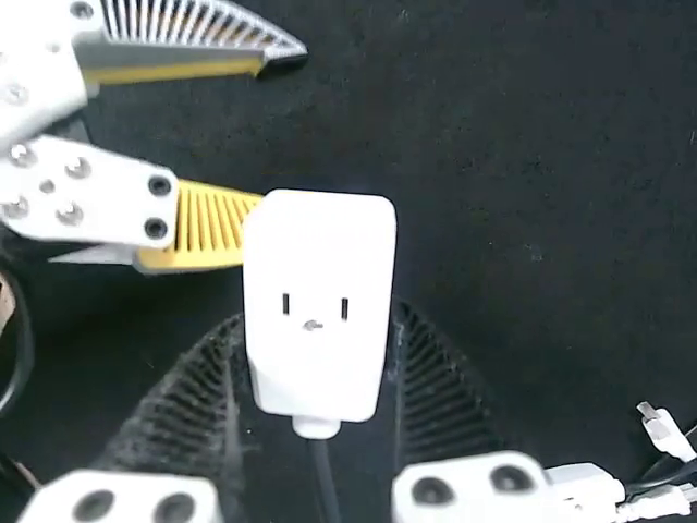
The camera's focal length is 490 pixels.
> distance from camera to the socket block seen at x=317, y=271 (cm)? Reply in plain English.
Measured from the camera, the socket block seen at x=317, y=271 is 10.9 cm away.
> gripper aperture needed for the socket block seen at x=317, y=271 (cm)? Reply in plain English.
Edge to edge, the socket block seen at x=317, y=271 spans 3.3 cm.
